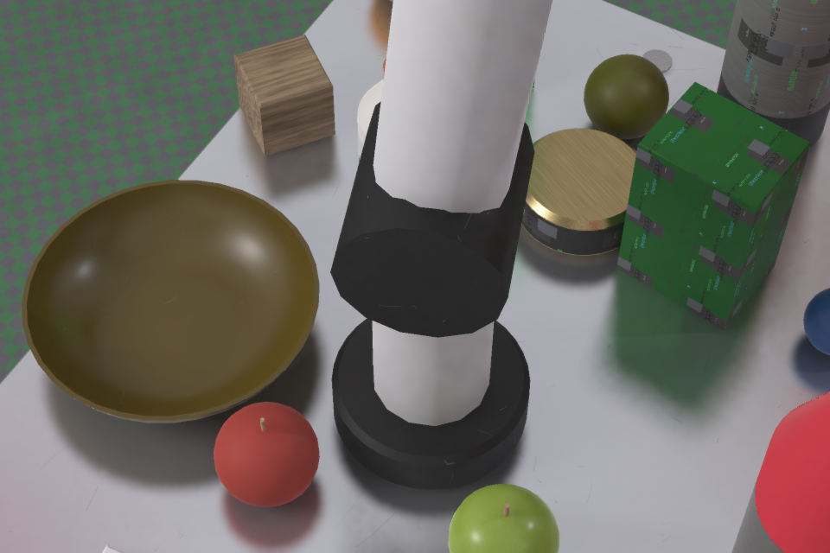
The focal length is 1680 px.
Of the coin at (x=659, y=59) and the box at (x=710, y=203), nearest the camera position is the box.
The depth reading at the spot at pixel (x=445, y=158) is 77.0 cm.
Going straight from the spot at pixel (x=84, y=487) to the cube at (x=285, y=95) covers 28.8 cm.
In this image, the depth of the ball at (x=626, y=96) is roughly 109.4 cm.
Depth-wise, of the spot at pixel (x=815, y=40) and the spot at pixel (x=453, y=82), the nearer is the spot at pixel (x=453, y=82).
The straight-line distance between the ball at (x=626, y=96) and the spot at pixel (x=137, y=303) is 34.2 cm.
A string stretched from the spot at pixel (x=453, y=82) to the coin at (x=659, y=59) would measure 48.1 cm.
